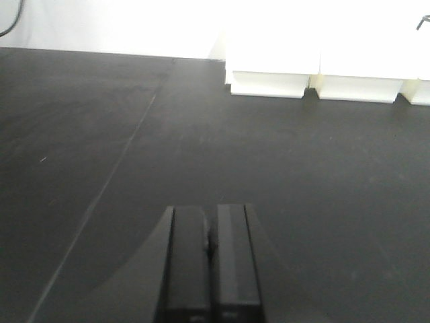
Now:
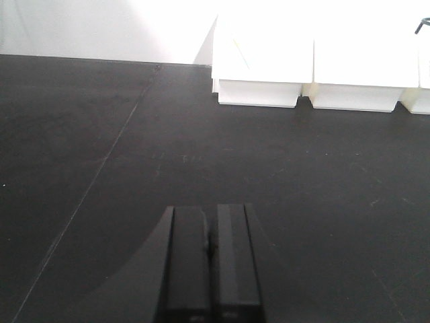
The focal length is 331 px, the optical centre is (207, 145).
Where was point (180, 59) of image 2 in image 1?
[195, 54]
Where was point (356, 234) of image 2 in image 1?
[353, 204]
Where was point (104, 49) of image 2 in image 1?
[124, 44]
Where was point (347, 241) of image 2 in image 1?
[345, 209]
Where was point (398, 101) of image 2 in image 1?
[399, 93]
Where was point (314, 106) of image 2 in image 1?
[320, 97]
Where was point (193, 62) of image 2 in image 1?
[207, 56]
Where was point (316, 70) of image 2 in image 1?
[322, 63]
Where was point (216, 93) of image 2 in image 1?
[229, 85]
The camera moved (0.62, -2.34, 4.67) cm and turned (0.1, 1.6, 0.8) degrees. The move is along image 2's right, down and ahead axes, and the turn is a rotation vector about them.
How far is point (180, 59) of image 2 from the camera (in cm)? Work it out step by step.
Same point in image 1: (195, 54)
Lens distortion: small
With the camera's turn undone = (195, 54) rotated by (-0.1, -1.6, -0.8) degrees = (184, 55)
Shift in x = 184 - 180 = 4 px, too small to triangulate
Depth by eye ~ 73.9 cm
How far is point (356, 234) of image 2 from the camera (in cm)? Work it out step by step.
Same point in image 1: (353, 204)
Lens distortion: small
With the camera's turn undone = (353, 204) rotated by (-0.1, -1.6, -0.8) degrees = (343, 202)
Shift in y = 202 - 234 = -32 px
Pixels from centre = 202 - 145 = 57 px
Depth = (focal length * move down - pixels from centre * move ahead) / shift = (331 * (-2.34) - 57 * 4.67) / (-32) = (-774.54 - 266.19) / (-32) = -1040.73 / (-32) = 32.5 cm
